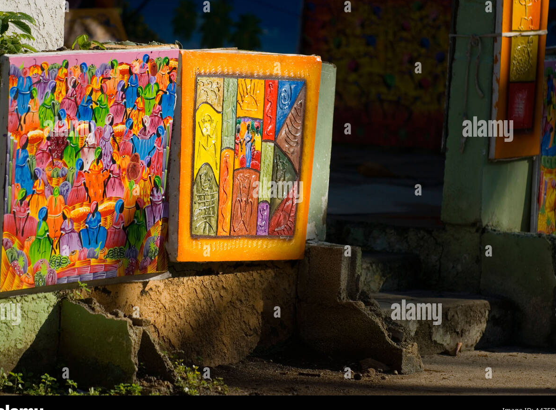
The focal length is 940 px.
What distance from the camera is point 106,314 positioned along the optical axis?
487cm

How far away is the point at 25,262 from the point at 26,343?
0.47 m

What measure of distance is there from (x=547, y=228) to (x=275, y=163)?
3066 millimetres

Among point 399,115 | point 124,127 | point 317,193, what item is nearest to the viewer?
point 124,127

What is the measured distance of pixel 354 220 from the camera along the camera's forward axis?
745 centimetres

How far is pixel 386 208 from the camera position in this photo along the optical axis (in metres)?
8.46

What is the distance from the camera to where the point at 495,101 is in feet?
22.4

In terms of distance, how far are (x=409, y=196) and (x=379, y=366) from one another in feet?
12.8

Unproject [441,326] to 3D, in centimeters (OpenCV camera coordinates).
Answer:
(111, 83, 637)

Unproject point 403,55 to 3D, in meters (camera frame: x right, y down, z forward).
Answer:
(1.70, -2.02, 12.65)

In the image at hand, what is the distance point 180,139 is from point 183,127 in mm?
66

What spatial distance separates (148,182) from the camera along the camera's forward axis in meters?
5.15

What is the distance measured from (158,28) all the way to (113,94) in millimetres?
7697

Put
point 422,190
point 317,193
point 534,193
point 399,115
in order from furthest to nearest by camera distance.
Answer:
point 399,115, point 422,190, point 534,193, point 317,193

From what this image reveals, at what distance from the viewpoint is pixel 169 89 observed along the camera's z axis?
517cm

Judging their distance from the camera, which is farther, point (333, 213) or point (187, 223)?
point (333, 213)

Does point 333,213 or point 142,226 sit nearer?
point 142,226

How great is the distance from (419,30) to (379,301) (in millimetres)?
6992

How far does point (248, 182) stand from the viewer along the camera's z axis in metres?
5.56

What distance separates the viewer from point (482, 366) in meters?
6.16

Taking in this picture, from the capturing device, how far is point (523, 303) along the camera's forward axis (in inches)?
276

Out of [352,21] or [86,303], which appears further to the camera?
[352,21]

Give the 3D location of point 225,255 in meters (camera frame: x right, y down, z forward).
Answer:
(-0.31, 0.30, 5.52)
